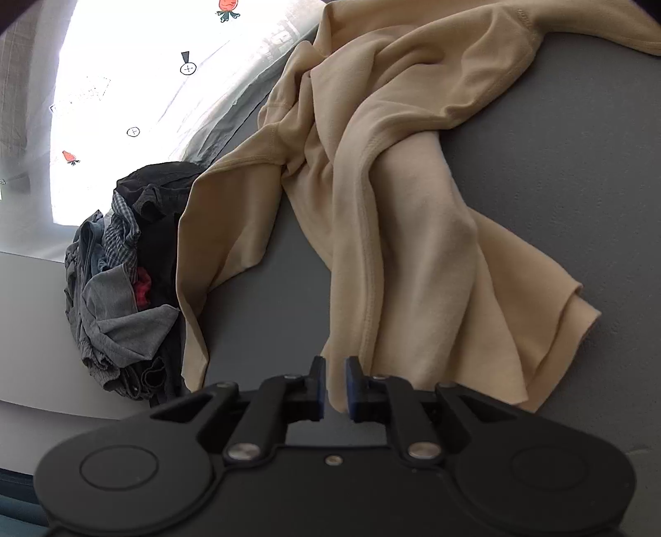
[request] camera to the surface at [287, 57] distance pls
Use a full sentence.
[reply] Judging by eye, the surface at [287, 57] is 13 inches from the camera.
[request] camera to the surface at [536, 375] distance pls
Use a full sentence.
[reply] Judging by eye, the surface at [536, 375] is 4 inches from the camera.
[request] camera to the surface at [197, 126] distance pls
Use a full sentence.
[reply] Judging by eye, the surface at [197, 126] is 19 inches from the camera.
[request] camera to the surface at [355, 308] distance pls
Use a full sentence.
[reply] Judging by eye, the surface at [355, 308] is 6 inches from the camera.
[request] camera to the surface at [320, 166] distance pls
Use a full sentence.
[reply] Judging by eye, the surface at [320, 166] is 9 inches from the camera.
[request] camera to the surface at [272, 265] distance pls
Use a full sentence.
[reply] Judging by eye, the surface at [272, 265] is 11 inches from the camera.
